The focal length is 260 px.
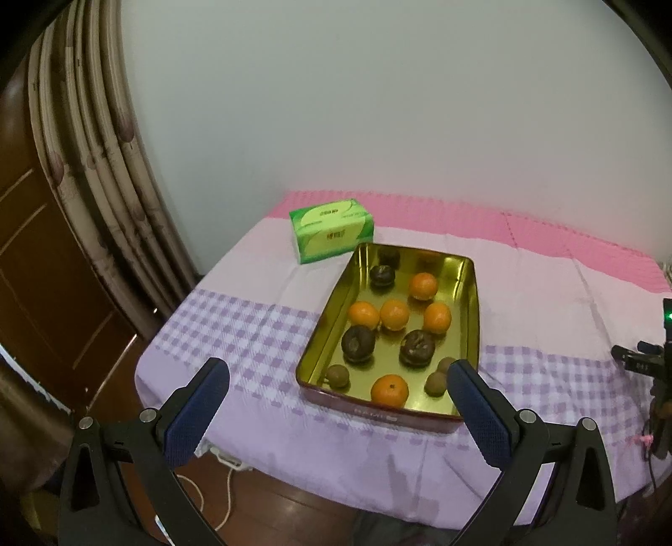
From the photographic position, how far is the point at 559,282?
0.34 meters

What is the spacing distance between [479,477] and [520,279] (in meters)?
0.32

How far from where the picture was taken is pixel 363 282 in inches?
15.47

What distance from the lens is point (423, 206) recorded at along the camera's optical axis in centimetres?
55.9

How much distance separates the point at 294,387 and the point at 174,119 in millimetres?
906

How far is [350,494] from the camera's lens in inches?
7.34

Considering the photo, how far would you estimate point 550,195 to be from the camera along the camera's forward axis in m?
0.44

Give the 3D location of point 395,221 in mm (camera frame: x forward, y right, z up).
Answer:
(522, 121, 131)

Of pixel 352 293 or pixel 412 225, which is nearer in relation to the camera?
pixel 352 293

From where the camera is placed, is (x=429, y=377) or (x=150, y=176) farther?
(x=150, y=176)

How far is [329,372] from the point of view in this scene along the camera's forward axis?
266 mm

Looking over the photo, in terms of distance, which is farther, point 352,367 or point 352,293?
point 352,293

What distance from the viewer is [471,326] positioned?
282mm

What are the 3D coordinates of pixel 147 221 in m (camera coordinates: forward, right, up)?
(0.859, -0.807, 0.268)

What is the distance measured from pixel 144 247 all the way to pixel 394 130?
1037 millimetres

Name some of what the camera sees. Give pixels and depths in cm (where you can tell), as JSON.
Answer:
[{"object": "plain pale wall", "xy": [378, 105], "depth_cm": 46.6}, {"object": "green tissue box", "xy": [332, 229], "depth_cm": 41.4}, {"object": "dark wooden door", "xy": [38, 269]}, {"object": "white cable", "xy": [229, 495]}]

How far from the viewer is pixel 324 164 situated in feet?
2.00

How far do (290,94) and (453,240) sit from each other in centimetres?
50.4
